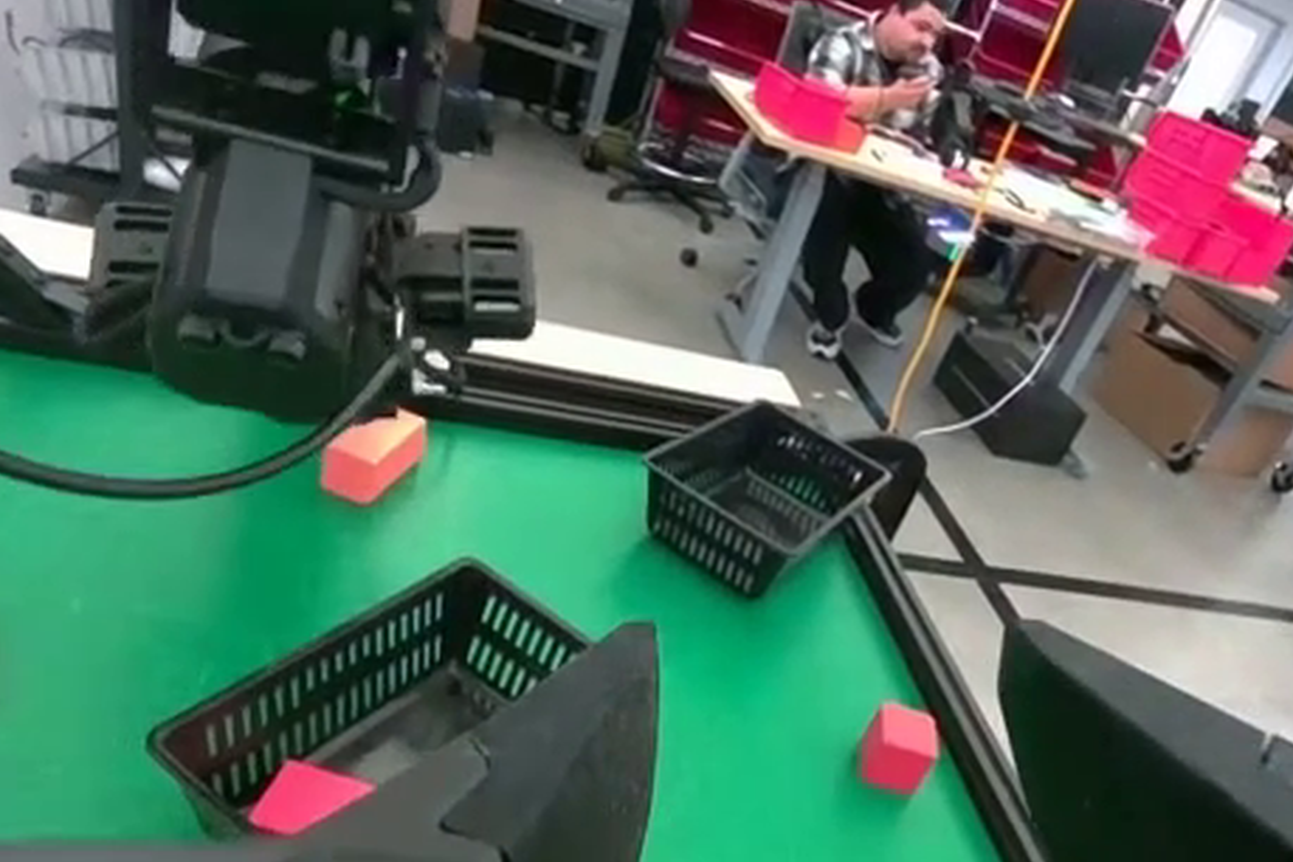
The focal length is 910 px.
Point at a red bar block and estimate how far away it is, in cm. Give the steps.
Pixel: (373, 454)
Edges: (331, 491), (415, 416)
Size in the image = √((415 - 331)² + (491 - 416)²) = 113 px
Real size ≈ 6.5 cm
Depth = focal length · real size / size in the image = 910 · 6.5 / 113 = 52.3 cm
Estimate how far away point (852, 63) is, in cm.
256.5
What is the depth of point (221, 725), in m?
0.317
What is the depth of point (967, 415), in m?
3.205
